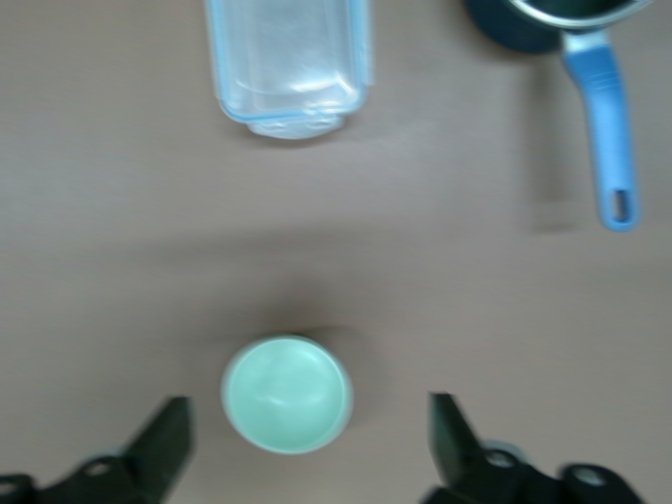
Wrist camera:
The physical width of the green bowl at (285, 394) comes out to 0.134m.
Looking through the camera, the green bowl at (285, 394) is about 0.477m away.
